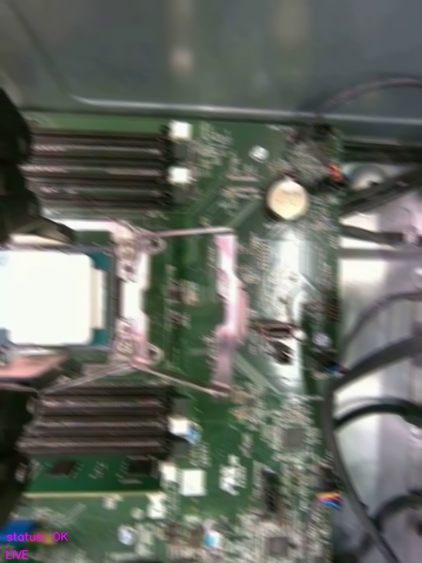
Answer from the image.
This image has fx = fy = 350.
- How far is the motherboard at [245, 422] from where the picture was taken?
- 181mm
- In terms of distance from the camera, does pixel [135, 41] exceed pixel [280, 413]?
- No
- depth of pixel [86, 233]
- 172mm
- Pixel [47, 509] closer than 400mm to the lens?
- Yes
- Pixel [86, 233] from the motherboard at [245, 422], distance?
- 126mm
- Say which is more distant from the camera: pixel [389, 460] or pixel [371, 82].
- Pixel [389, 460]
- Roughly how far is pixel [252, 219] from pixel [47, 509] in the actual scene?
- 181mm
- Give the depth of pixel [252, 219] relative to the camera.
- 179mm
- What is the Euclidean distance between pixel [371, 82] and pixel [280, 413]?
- 159mm
